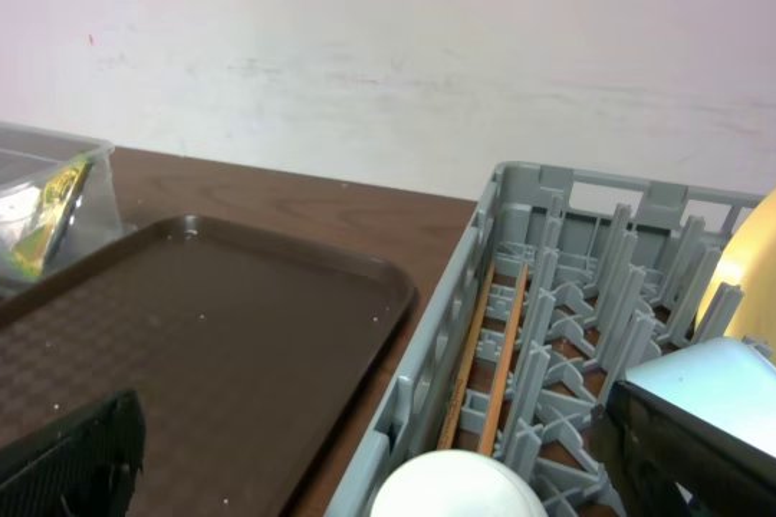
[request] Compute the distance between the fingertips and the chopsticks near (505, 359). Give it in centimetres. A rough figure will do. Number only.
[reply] 25
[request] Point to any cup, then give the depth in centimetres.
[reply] (462, 487), 15 centimeters
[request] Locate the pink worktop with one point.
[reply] not in view
